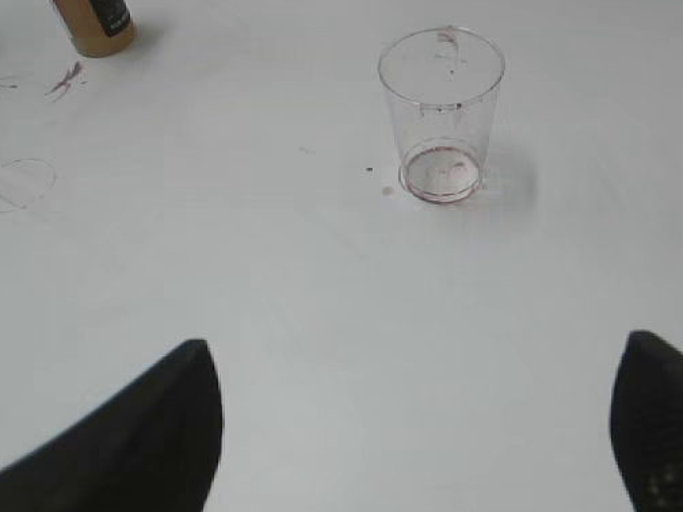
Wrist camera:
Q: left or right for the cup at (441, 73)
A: Right
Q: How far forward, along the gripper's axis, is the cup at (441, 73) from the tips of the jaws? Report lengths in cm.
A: 33.0 centimetres
